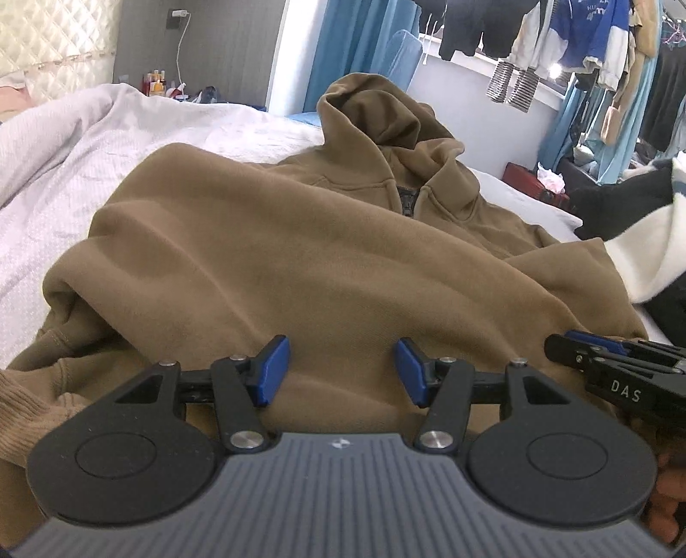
<question>Report the depth value at the bed at [128, 142].
1) 2.1 inches
2) 15.7 inches
3) 8.1 inches
4) 4.1 inches</question>
<answer>2</answer>
<question>How far away does point [485, 77] sit from the point where this was shot?
1) 127.3 inches
2) 64.9 inches
3) 178.3 inches
4) 90.9 inches</question>
<answer>2</answer>
<question>what depth is point [135, 469] at
1) 3.1 inches
2) 0.9 inches
3) 5.7 inches
4) 1.7 inches</question>
<answer>4</answer>
<question>distance the bed at [128, 142] and point [254, 42]
1) 130.2 inches
2) 83.6 inches
3) 34.4 inches
4) 53.6 inches</question>
<answer>3</answer>
